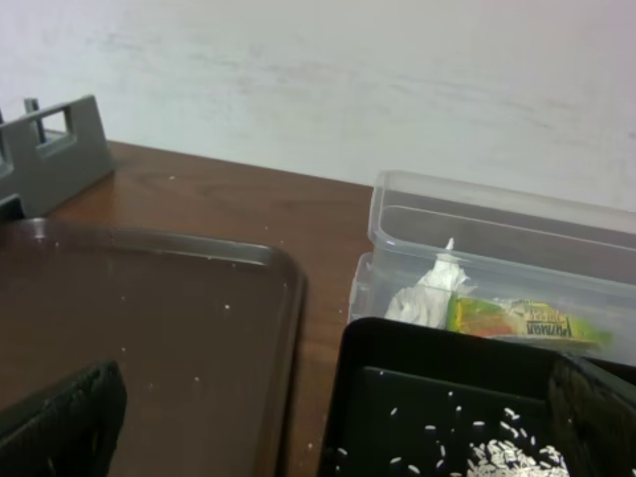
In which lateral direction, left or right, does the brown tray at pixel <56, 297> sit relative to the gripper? Left
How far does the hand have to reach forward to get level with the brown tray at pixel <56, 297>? 0.219m
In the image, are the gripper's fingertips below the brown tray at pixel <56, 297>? Yes
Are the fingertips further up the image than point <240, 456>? Yes
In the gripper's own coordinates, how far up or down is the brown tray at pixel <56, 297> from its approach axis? 0.117m down
